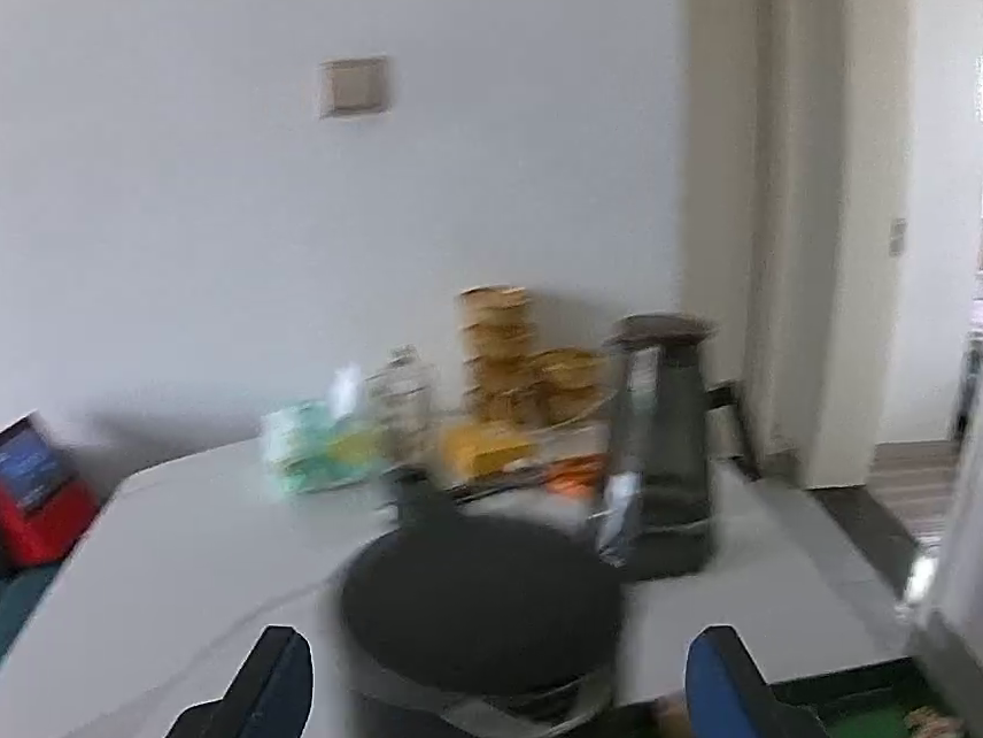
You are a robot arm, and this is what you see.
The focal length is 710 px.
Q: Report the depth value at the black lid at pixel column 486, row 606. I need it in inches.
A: The black lid at pixel column 486, row 606 sits about 10.2 in away.
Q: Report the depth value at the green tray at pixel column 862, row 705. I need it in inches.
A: The green tray at pixel column 862, row 705 sits about 18.9 in away.
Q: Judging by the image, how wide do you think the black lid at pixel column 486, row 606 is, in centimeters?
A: 10.8 cm wide.
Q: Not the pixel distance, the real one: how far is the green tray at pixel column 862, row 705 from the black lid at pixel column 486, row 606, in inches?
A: The distance is about 15.6 in.
